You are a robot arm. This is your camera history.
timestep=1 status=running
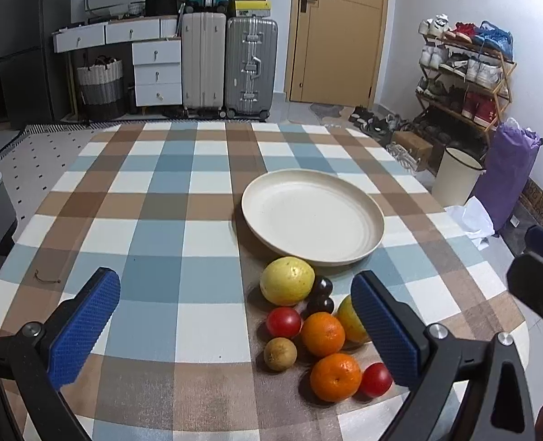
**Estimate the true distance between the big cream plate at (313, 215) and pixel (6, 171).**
Around 1.90 metres.

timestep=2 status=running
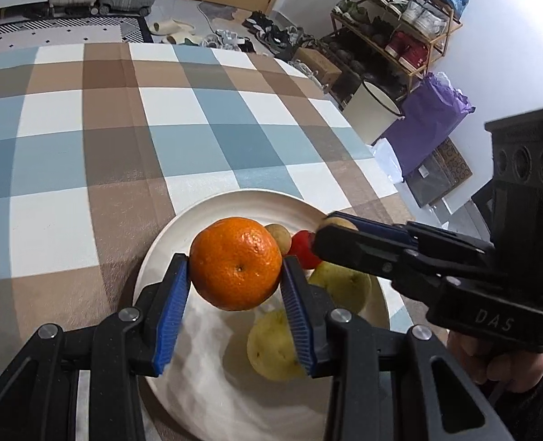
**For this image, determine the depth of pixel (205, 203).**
Around 0.21 metres.

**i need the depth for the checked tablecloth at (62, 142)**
Around 0.19 metres.

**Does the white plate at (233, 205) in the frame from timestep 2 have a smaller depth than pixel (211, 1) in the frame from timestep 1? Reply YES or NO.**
YES.

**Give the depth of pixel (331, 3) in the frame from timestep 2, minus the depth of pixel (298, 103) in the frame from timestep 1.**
-0.82 metres.

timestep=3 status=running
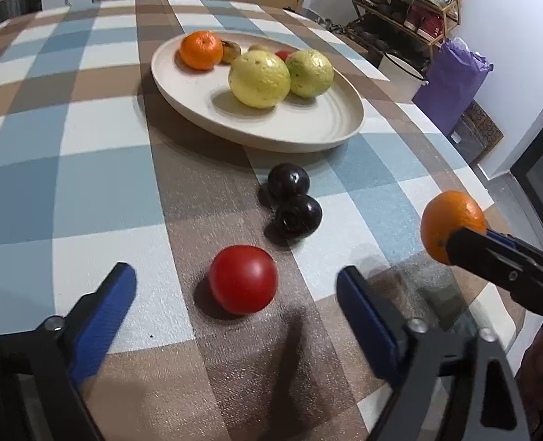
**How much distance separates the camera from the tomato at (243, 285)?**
Around 0.12 metres.

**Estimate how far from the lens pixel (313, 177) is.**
Around 0.22 metres.

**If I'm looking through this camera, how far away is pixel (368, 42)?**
Around 1.47 metres.

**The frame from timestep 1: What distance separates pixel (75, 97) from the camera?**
Around 1.69 metres.

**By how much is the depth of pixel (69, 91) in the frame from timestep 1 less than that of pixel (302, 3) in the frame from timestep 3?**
0.59 metres.

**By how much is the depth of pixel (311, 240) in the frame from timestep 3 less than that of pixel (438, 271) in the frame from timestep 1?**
0.18 metres.

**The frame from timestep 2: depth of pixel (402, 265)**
Around 0.15 metres.

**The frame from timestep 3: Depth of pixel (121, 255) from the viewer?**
Around 0.13 metres.

